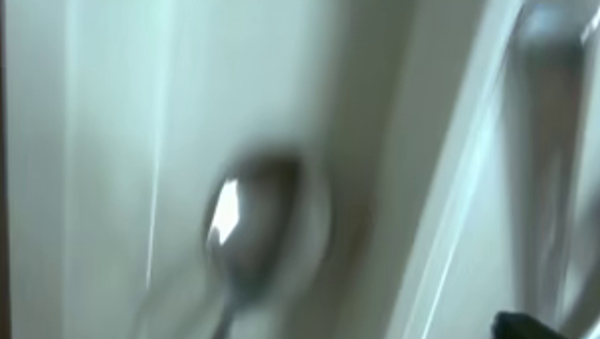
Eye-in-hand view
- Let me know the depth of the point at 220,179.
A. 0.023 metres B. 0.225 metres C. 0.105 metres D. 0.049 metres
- B. 0.225 metres
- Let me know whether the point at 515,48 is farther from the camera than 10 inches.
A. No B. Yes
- A. No
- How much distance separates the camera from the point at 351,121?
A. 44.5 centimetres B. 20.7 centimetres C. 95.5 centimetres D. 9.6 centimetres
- B. 20.7 centimetres
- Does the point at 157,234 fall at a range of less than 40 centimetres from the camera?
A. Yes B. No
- A. Yes
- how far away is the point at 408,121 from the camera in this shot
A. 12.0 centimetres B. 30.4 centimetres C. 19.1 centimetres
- C. 19.1 centimetres
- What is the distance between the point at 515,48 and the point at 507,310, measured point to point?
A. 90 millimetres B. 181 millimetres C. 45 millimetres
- A. 90 millimetres
